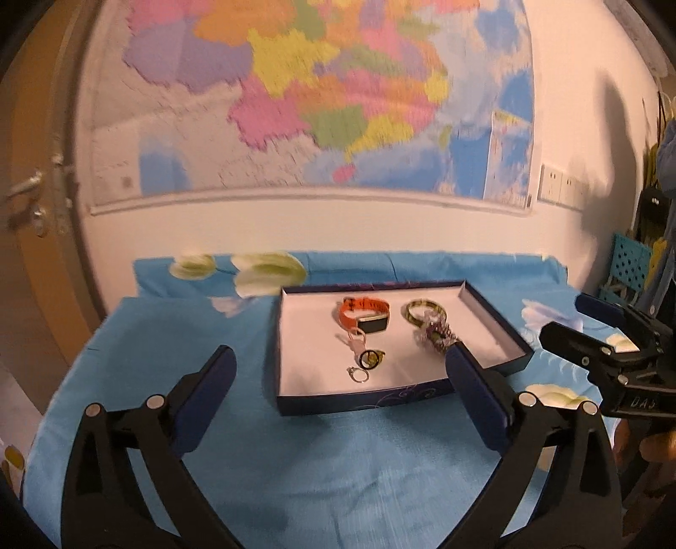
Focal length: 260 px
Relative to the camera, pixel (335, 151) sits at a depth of 37 centimeters.
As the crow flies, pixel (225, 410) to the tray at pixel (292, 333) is 13 centimeters.
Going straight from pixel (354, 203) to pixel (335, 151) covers 9 centimeters.
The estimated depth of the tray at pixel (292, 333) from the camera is 31 centimeters.
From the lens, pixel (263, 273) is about 41 centimeters away.
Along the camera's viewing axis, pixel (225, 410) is 20 centimeters out.
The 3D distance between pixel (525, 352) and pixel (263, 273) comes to 40 centimeters.
